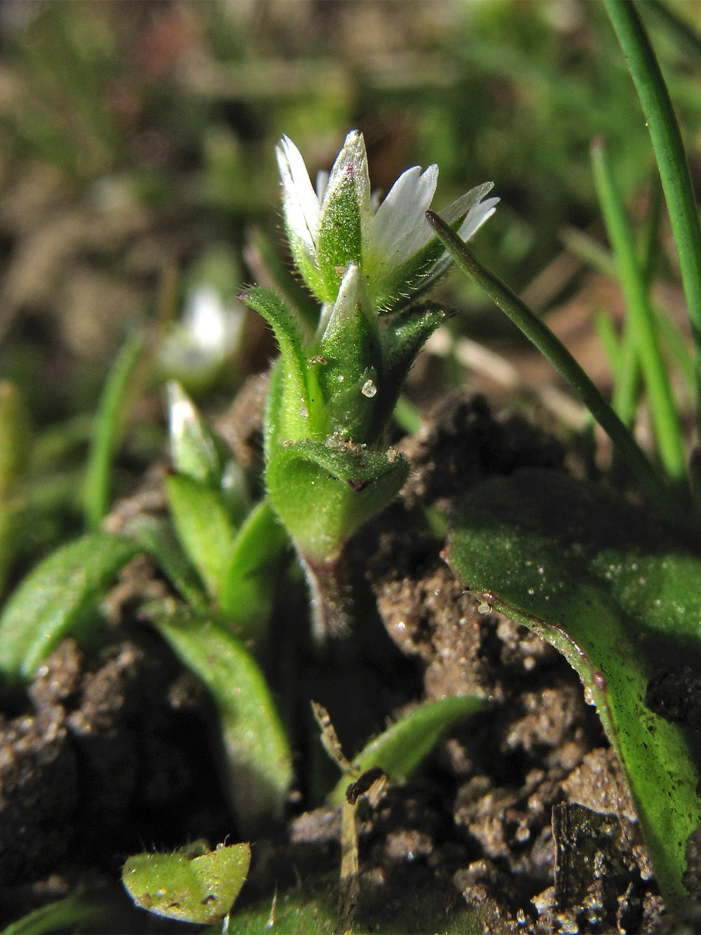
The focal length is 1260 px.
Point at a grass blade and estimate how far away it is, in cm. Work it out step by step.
Pixel: (639, 319)
Opposite edges: (597, 142), (681, 482)
Span in pixels = sqrt((681 - 597)^2 + (482 - 142)^2) = 350 px
True span: about 1.5 cm
Depth = focal length * true span / span in pixels = 1260 * 1.5 / 350 = 5.4 cm
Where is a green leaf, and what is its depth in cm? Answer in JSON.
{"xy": [235, 715], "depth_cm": 5.2}
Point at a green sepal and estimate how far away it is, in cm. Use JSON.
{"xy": [352, 361], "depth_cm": 4.6}
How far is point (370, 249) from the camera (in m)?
0.046
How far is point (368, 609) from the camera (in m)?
0.055
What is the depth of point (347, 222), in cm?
4.5
